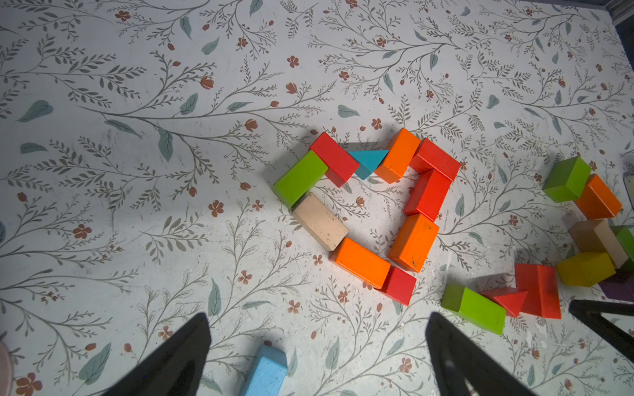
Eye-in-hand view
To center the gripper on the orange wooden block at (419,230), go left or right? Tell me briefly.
It's right for the orange wooden block at (419,230).

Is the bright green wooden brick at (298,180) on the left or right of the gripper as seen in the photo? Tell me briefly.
From what I can see, left.

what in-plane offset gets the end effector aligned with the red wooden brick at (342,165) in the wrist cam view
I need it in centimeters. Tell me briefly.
Translate 3.0 centimeters right and 0.1 centimeters up.

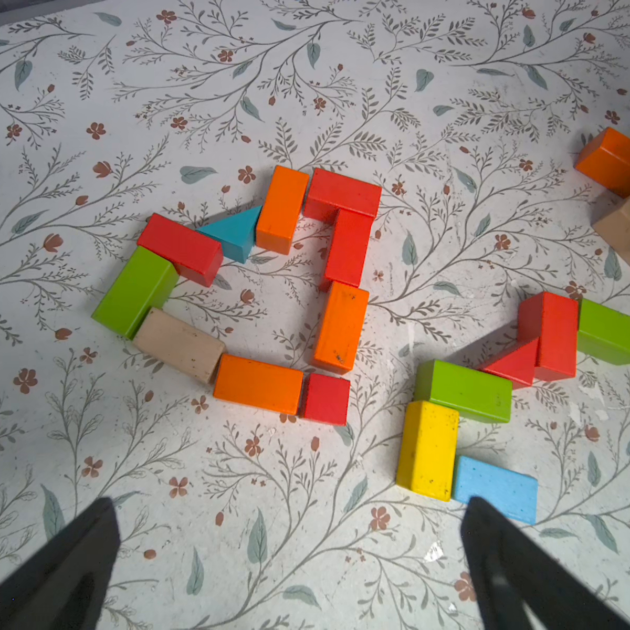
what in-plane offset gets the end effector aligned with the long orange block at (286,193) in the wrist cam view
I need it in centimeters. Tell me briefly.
Translate 0.1 centimeters left and 4.0 centimeters up.

